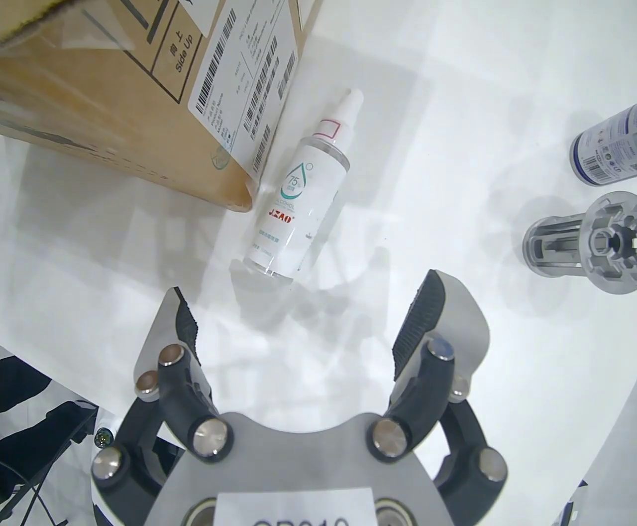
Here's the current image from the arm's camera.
Prompt: Express the location of the bottle relative to the camera as a 3D vector in centimetres, with the axes being x right, y down, z forward.
Response: (-1.1, -3.7, 16.0)

